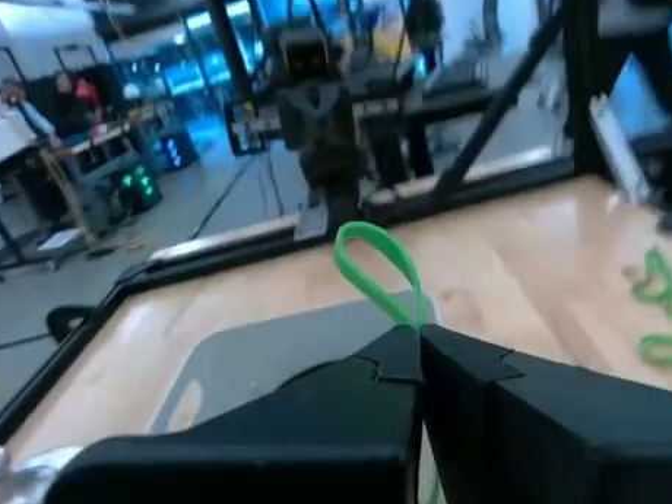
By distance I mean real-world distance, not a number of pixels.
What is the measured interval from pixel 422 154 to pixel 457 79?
194mm

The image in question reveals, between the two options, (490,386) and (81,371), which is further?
(81,371)

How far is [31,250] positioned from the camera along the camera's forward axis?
387.0 centimetres

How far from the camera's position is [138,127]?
170.46 inches

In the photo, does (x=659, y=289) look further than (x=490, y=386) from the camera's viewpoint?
Yes

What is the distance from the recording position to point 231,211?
3.50 metres

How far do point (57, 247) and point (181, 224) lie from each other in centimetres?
99.6

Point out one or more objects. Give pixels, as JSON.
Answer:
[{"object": "green band", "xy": [379, 270]}]

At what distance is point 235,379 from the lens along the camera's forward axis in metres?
0.40

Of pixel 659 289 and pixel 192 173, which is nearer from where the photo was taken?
pixel 659 289

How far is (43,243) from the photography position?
3901mm

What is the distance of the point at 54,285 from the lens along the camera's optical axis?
352.3 cm

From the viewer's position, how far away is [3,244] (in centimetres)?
403.8

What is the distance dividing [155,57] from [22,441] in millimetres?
4405

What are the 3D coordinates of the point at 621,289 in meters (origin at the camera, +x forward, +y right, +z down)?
(0.412, 0.261, 0.035)

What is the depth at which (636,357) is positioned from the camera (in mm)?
338

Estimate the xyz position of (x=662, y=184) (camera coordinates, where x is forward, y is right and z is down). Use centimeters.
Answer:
(64.7, 47.0, -9.7)

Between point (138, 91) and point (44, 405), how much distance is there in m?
4.33
